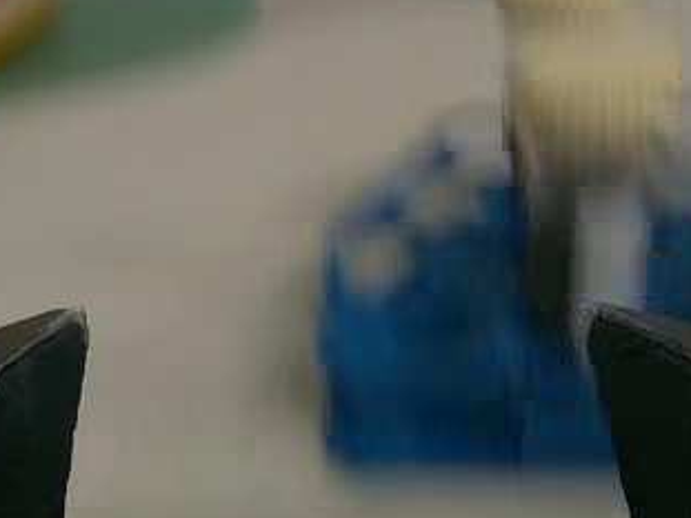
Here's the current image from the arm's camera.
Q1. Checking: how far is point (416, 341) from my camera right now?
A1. 239 mm.

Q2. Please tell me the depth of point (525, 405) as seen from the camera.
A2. 230 mm.

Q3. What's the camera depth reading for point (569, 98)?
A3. 201 mm.

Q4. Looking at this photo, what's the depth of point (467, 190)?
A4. 285 mm.

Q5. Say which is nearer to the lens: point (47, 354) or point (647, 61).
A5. Point (47, 354).

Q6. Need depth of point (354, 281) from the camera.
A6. 259 mm.

